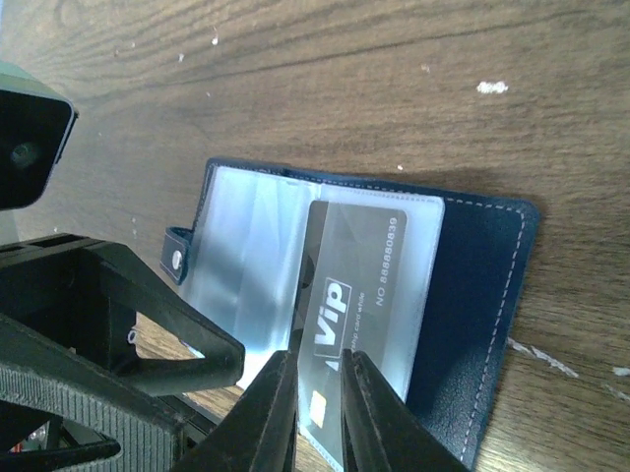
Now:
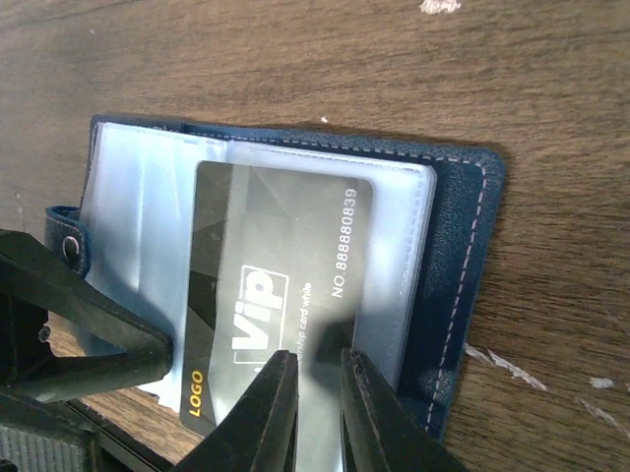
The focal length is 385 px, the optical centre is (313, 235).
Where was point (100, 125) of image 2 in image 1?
[215, 167]
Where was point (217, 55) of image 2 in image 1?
[313, 116]
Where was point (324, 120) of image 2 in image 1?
[400, 168]
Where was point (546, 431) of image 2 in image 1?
[579, 410]
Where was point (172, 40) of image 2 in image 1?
[276, 103]
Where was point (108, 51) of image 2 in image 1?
[221, 109]
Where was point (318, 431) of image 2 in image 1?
hidden
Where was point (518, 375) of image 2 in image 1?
[555, 365]
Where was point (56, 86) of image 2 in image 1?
[174, 134]
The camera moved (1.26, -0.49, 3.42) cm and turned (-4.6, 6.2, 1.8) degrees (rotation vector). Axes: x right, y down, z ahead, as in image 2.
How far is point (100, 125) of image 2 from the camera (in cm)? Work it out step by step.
Match in image 1: (215, 167)
Lens distortion: small
Without the rotation = (215, 167) rotated by (4.6, -6.2, -1.8) degrees = (164, 136)
Parallax in x = 164 - 100 = 64 px
Pixels from centre = 164 - 313 = -149 px
Depth = (focal length * move right - pixels from centre * move ahead) / parallax = (385 * 1.26 - (-149) * 3.42) / 64 = (485.1 - (-509.58)) / 64 = 994.68 / 64 = 15.5 cm
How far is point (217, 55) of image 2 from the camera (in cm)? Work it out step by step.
Match in image 1: (313, 116)
Lens distortion: small
Without the rotation = (313, 116) rotated by (4.6, -6.2, -1.8) degrees = (266, 81)
Parallax in x = 266 - 217 = 49 px
Pixels from centre = 266 - 313 = -47 px
Depth = (focal length * move right - pixels from centre * move ahead) / parallax = (385 * 1.26 - (-47) * 3.42) / 49 = (485.1 - (-160.74)) / 49 = 645.84 / 49 = 13.2 cm
